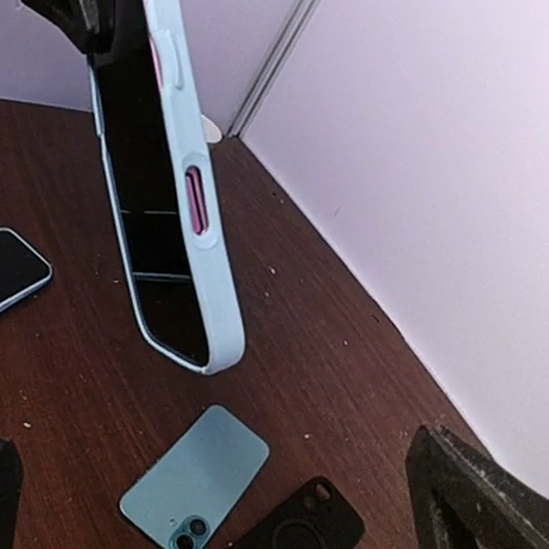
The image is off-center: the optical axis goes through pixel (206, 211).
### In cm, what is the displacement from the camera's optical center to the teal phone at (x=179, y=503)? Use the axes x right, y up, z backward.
-2.0, -22.1, -31.0

